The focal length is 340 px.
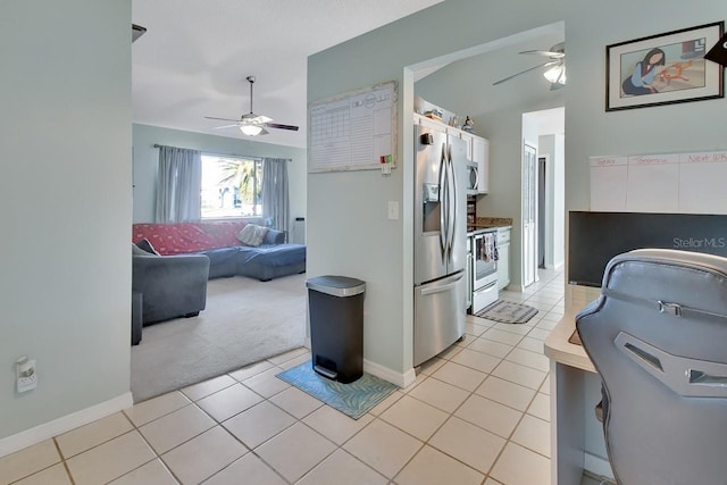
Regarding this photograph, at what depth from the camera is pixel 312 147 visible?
9.29ft

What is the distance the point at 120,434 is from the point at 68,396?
368 millimetres

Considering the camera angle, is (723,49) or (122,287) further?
(122,287)

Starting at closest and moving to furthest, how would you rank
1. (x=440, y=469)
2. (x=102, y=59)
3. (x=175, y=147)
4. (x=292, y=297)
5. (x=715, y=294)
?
(x=715, y=294)
(x=440, y=469)
(x=102, y=59)
(x=292, y=297)
(x=175, y=147)

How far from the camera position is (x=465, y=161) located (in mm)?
3084

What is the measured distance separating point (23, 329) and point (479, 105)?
540 centimetres

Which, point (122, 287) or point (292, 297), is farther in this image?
point (292, 297)

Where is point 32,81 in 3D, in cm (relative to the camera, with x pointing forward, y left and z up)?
(173, 167, 81)

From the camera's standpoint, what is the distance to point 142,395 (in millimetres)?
2234

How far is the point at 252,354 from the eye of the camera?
2.89 meters

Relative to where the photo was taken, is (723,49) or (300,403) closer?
(723,49)

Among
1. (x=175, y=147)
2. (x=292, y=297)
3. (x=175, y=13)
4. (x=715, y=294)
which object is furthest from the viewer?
(x=175, y=147)

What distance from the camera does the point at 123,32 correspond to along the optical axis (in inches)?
79.8

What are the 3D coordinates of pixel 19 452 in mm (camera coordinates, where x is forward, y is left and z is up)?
(1717, 1711, -1046)

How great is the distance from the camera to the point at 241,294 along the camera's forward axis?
4.89 meters

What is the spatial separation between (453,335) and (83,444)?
8.27 feet

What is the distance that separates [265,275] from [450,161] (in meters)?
3.85

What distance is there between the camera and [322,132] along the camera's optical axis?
2752mm

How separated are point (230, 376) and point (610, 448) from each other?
7.67ft

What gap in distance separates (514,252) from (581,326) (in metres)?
4.32

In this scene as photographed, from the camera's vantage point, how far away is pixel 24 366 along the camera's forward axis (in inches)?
68.5

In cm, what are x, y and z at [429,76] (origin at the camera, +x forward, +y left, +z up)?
(546, -105, 263)

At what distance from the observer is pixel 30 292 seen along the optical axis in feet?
5.81
